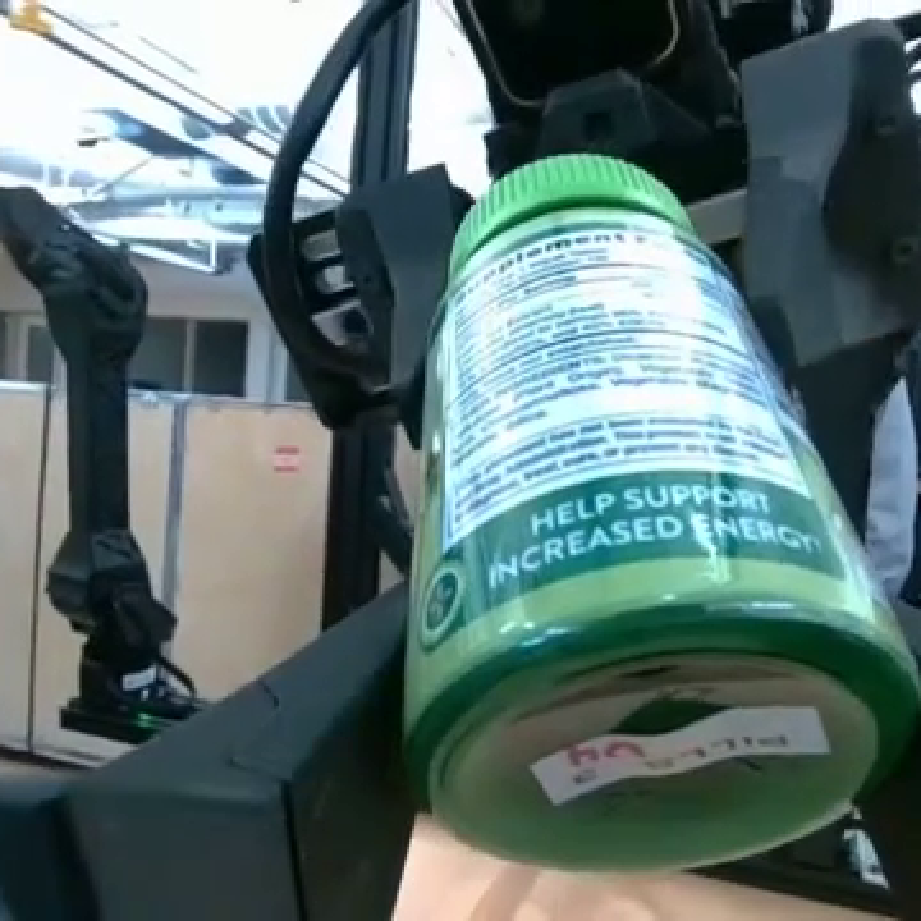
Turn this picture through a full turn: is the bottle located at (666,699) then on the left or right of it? Right
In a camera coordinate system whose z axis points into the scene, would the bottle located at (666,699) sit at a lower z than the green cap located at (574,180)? Yes
